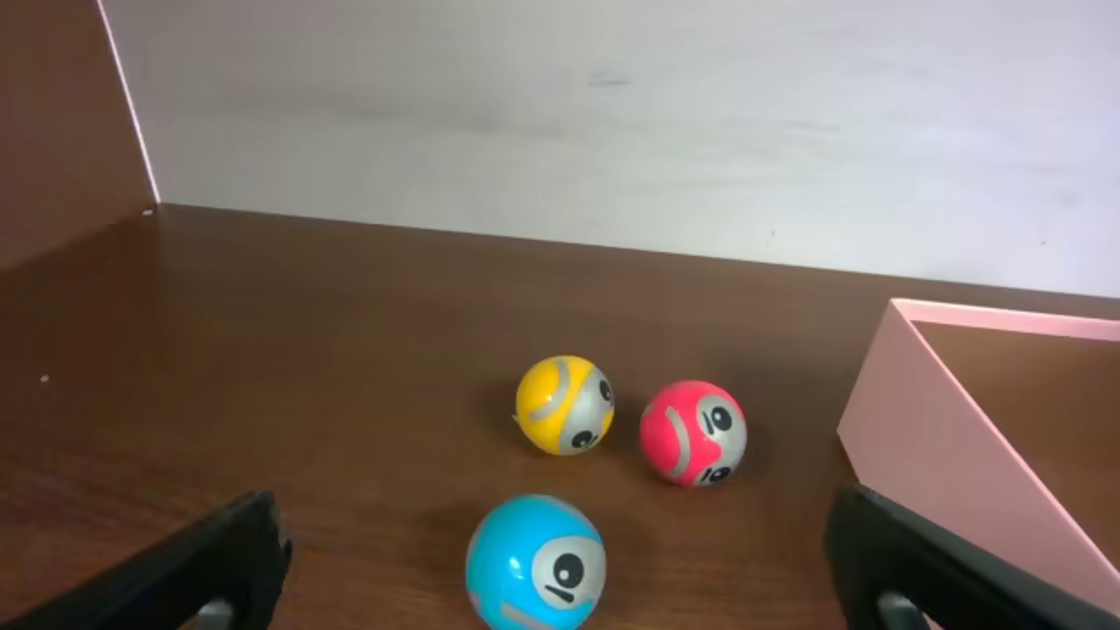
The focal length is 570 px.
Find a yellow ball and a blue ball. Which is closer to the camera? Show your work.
Yellow ball: pixel (566, 394), depth ≈ 32.1 cm
Blue ball: pixel (534, 552), depth ≈ 22.1 cm
Compare the depths: 22.1 < 32.1
Answer: blue ball
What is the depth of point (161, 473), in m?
0.322
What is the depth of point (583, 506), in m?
0.317
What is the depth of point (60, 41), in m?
0.567
